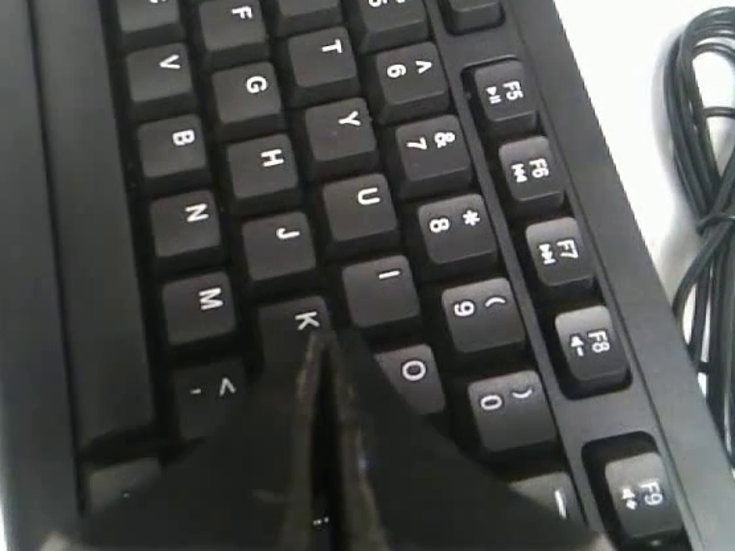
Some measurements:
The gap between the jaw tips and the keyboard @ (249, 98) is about 72 millimetres.
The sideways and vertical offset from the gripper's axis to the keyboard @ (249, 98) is 16 millimetres to the left and 50 millimetres up.
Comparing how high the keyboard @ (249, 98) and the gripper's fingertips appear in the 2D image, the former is higher.
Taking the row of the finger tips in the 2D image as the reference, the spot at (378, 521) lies below it.
